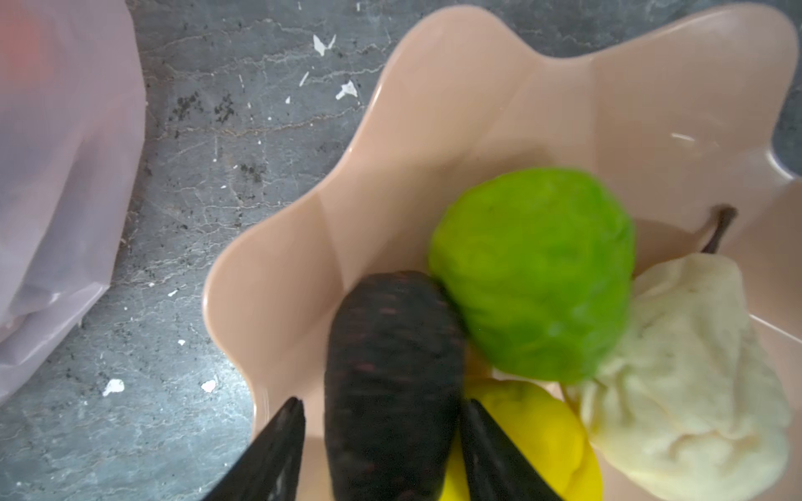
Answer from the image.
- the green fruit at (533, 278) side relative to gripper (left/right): Right
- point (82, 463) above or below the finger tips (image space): Below
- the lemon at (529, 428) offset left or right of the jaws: Right: 2.0 in
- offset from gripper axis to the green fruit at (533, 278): Right: 2.0 in and up: 1.5 in
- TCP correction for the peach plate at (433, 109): Right: 0.7 in and up: 3.3 in
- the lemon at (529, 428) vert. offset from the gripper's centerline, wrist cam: Down: 0.4 in
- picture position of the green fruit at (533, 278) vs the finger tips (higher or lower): Higher
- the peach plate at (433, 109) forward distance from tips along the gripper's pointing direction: 1.7 in
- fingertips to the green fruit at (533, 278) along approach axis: 0.6 in
